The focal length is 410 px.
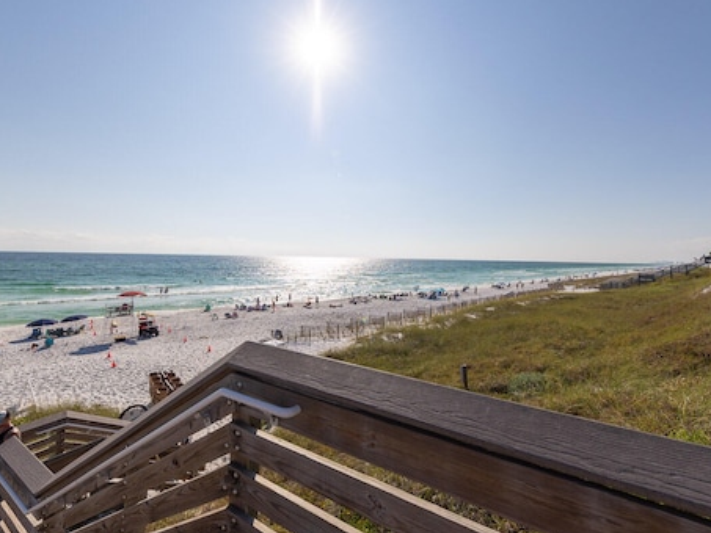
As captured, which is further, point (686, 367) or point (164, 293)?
point (164, 293)

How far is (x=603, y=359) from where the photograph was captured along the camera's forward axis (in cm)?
1019

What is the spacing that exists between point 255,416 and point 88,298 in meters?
55.3

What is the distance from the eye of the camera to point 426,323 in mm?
24513

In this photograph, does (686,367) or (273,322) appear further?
(273,322)

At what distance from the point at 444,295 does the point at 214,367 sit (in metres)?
52.9

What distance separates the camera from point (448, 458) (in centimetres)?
129

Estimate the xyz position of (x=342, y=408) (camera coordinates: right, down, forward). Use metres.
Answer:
(-0.05, 0.52, 1.54)

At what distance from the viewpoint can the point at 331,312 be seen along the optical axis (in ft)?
128

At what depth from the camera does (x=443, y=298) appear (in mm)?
50636

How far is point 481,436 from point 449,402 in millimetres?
150

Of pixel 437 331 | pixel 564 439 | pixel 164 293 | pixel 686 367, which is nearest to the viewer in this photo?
pixel 564 439

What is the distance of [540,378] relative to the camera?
9562mm

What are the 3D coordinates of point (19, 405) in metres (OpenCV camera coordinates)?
(-11.47, 4.73, 14.09)

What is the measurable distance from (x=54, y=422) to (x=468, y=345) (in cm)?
1439

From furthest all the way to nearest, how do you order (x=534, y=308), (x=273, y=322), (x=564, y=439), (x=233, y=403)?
(x=273, y=322), (x=534, y=308), (x=233, y=403), (x=564, y=439)

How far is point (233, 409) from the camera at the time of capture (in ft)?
6.50

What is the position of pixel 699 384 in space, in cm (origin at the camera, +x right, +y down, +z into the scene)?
(534, 184, 656)

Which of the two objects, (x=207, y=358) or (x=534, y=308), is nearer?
(x=207, y=358)

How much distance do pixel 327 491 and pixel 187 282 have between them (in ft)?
245

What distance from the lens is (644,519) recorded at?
968mm

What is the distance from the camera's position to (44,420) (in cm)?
588

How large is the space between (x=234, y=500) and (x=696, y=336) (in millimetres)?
10592
